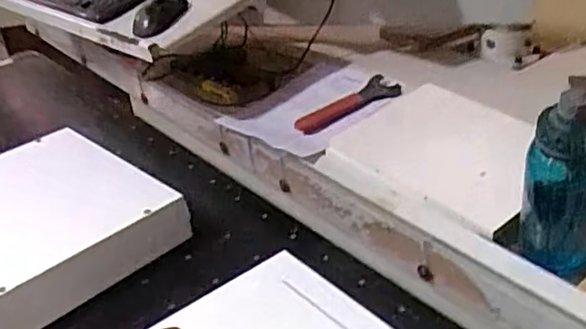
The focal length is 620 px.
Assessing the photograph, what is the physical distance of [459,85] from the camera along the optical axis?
1.246 metres

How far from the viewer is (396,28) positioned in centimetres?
135.5

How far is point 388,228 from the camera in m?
0.858

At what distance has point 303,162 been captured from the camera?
975 mm

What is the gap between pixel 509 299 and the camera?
0.684 metres

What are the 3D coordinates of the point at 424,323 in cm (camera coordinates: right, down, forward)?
(18.1, 21.9, 83.1)

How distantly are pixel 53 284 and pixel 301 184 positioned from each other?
1.235 feet

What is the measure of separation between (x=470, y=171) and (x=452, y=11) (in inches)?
20.98

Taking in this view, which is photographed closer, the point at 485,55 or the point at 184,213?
the point at 184,213

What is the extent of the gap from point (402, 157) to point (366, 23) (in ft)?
1.664

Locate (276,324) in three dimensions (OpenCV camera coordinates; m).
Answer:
(-0.021, 0.203, 0.778)

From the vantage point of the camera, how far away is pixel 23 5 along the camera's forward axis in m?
1.301

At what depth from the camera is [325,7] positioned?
155.3cm

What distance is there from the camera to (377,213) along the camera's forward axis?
0.869 metres

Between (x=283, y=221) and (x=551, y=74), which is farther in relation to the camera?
(x=551, y=74)

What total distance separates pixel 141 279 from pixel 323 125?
1.350ft

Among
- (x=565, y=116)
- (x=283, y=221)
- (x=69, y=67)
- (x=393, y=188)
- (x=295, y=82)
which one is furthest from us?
(x=69, y=67)

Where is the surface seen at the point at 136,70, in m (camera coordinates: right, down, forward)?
(-0.315, -0.190, 1.293)

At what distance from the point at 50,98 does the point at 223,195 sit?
77.1 centimetres

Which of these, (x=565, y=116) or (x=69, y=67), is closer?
(x=565, y=116)

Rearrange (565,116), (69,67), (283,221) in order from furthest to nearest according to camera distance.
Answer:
(69,67) → (283,221) → (565,116)

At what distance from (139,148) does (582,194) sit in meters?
1.057

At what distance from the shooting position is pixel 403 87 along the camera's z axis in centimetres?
113.9
